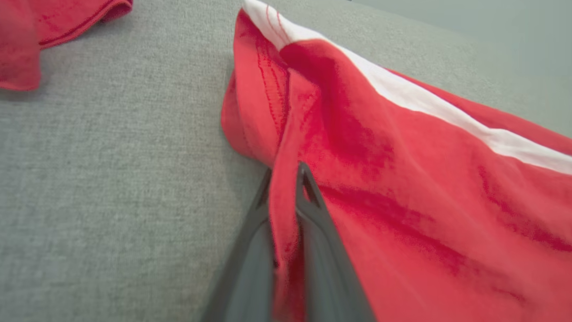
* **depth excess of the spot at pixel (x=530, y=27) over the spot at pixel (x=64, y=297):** 0.626 m.
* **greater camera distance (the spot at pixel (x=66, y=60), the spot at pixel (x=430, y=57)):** The spot at pixel (x=430, y=57).
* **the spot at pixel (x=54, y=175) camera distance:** 0.095 m.
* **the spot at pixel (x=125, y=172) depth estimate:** 0.105 m.
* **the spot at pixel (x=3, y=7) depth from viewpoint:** 0.084 m.
